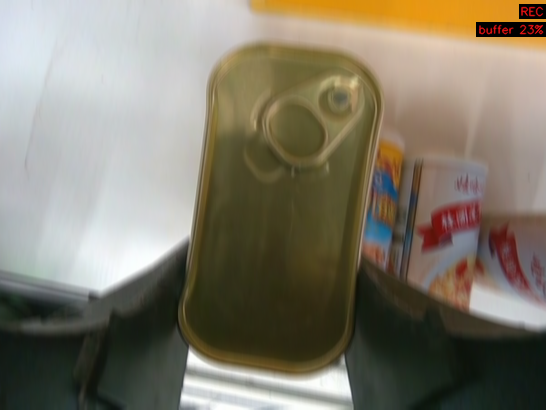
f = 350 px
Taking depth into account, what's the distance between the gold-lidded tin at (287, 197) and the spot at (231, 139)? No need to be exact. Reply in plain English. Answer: Roughly 25 millimetres.
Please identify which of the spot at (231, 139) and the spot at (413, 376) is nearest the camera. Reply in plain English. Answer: That's the spot at (413, 376).
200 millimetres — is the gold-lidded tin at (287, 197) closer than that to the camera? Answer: Yes
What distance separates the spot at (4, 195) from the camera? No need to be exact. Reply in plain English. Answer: It's 297 millimetres away.
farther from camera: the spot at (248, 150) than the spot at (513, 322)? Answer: No
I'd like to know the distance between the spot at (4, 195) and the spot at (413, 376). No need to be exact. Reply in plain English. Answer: I get 347 millimetres.
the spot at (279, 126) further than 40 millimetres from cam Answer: Yes
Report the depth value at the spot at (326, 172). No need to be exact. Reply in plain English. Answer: It's roughly 111 millimetres from the lens.
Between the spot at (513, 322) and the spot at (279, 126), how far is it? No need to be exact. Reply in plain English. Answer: approx 317 millimetres
